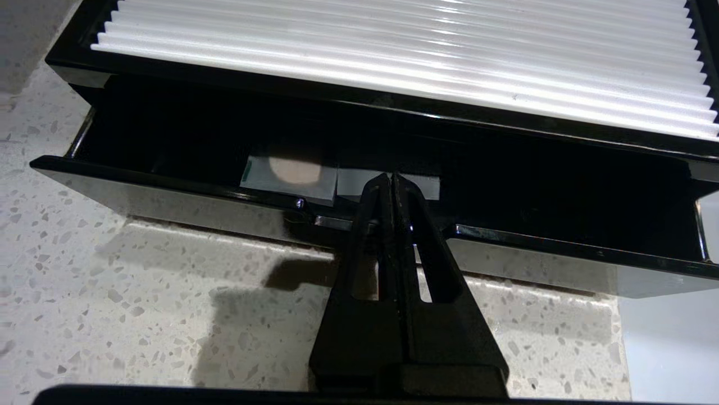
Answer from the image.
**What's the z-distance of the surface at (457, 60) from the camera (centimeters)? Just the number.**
11.3

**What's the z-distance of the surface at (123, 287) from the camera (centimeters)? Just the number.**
14.9

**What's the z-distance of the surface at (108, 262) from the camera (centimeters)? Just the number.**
15.3

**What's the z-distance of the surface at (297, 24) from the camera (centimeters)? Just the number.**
11.8

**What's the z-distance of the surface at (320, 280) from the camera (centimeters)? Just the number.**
15.3

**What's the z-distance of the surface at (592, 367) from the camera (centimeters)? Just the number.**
14.3

